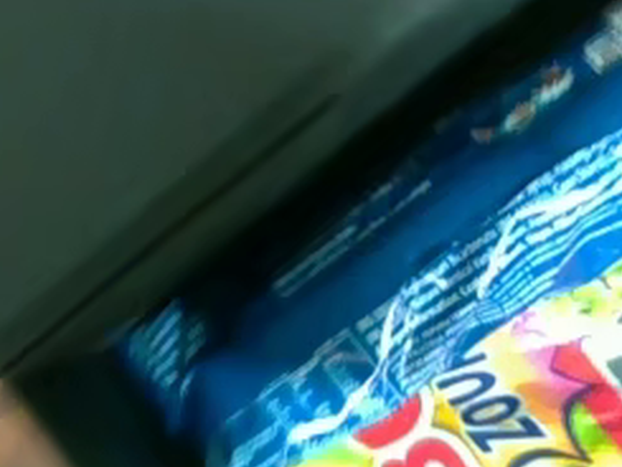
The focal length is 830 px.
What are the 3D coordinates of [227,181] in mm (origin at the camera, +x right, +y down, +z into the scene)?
(-15, -9, 140)

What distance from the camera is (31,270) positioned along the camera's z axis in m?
0.141

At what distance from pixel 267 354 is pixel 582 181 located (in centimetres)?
6.9

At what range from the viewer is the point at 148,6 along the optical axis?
0.157 meters

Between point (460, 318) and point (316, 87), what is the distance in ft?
0.190

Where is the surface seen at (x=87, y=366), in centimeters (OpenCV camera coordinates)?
(-4.8, 2.9, 17.2)

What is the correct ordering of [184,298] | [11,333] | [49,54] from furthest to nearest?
[184,298] → [49,54] → [11,333]

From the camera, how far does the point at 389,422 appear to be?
0.199m

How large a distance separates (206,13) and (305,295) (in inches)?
2.37

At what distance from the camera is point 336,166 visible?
0.180m

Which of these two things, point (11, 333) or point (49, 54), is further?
point (49, 54)

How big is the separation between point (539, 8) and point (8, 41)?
0.350 ft

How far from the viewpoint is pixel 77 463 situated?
0.140m

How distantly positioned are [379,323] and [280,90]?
0.179 feet

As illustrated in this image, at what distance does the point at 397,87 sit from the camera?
15.9 centimetres

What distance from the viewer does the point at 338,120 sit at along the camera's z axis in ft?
0.502

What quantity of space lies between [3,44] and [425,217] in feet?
0.302

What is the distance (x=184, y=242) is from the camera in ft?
0.488

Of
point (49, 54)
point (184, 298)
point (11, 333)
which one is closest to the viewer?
point (11, 333)

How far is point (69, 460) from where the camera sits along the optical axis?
13.8 cm

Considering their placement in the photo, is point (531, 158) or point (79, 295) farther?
point (531, 158)

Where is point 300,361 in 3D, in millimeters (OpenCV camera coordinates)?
(-3, 27, 172)

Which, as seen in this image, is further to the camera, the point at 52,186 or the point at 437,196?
the point at 437,196
